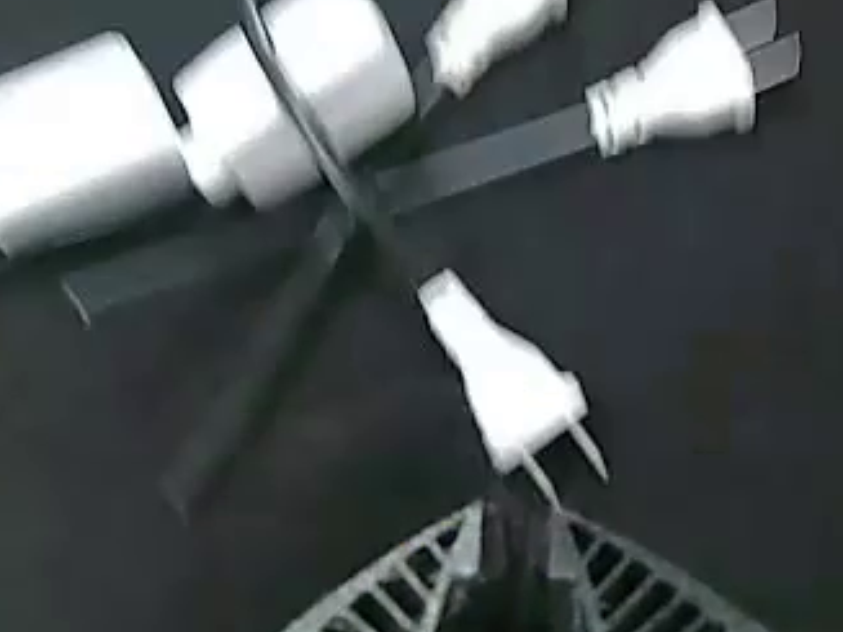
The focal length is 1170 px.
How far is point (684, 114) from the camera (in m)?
0.286
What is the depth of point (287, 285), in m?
0.275
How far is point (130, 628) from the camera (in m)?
0.247
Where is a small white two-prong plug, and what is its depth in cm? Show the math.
Location: (501, 372)
Edge pixels: (466, 403), (553, 363)
Apparent span = √((553 − 466)² + (403 − 363)²) = 96 px
Real span ≈ 2.1 cm
Distance from the camera = focal length × real span ÷ apparent span = 1170 × 2.1 ÷ 96 = 25.6 cm
